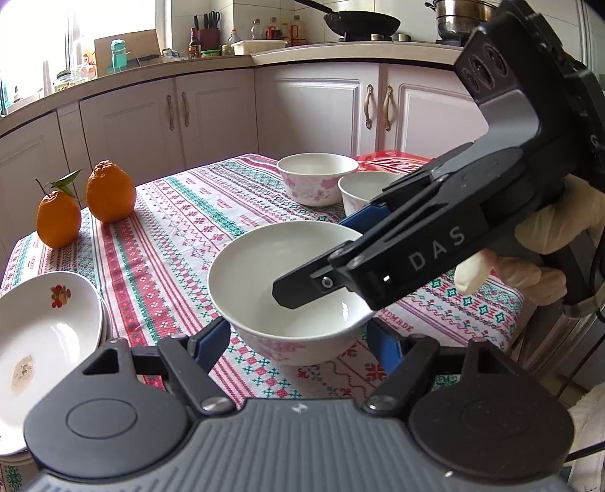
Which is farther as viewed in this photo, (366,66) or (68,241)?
(366,66)

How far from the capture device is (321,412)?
2.20 inches

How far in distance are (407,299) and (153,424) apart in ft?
0.733

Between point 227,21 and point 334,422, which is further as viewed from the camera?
point 227,21

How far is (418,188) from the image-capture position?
0.165 meters

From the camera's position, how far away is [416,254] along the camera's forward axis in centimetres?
8.7

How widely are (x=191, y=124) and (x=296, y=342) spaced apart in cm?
113.1

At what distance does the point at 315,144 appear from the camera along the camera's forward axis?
1.020 m

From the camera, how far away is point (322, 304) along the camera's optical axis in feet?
0.607

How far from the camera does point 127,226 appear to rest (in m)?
0.349

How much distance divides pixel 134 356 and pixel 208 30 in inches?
66.86

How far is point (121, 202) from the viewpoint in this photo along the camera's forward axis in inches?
13.64

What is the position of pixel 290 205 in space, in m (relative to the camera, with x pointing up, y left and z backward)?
(0.068, 0.012, -0.387)

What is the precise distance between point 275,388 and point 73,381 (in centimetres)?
13.4

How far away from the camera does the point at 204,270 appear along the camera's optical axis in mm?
269

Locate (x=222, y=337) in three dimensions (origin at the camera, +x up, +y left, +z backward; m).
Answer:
(-0.039, 0.036, -0.126)

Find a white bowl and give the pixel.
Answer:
(265, 280)

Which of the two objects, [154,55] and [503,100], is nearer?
[503,100]
